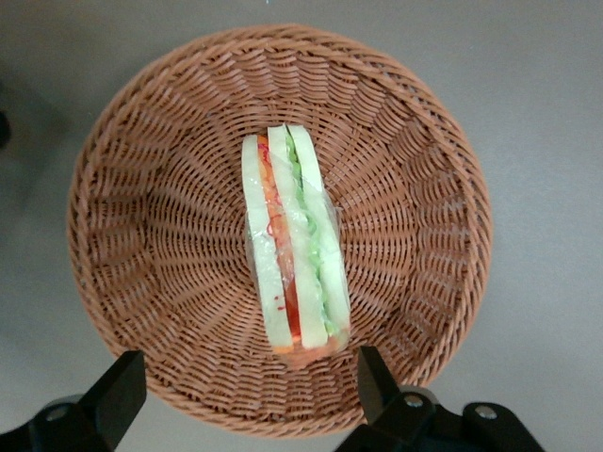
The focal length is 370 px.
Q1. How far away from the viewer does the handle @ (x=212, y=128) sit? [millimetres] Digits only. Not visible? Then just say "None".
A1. None

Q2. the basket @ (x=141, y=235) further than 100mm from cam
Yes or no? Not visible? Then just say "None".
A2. yes

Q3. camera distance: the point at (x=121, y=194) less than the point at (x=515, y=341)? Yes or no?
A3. yes

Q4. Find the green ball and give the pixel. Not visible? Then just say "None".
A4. None

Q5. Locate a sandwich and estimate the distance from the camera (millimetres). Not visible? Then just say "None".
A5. (x=293, y=254), 200mm

